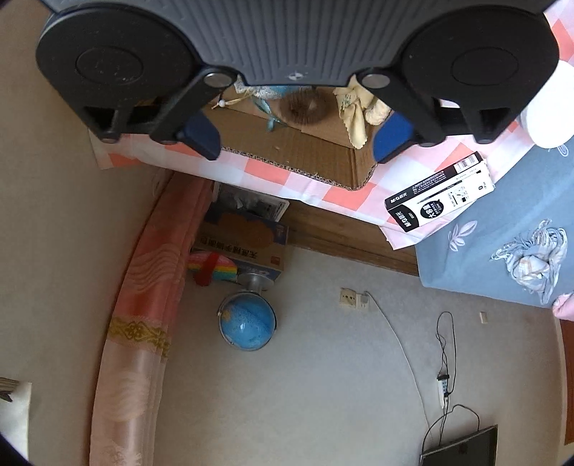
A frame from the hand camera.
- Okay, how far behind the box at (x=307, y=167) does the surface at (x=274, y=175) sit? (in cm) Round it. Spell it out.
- ten centimetres
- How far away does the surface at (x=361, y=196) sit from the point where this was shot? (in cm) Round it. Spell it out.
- thirty-six centimetres
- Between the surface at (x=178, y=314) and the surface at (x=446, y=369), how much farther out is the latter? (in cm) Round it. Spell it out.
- twenty-one centimetres
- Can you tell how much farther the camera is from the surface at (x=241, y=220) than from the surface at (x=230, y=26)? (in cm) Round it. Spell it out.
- ninety-five centimetres
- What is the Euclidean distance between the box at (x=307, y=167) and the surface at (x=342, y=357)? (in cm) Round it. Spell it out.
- one hundred five centimetres
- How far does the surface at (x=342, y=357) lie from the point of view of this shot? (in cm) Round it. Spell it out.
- one hundred five centimetres
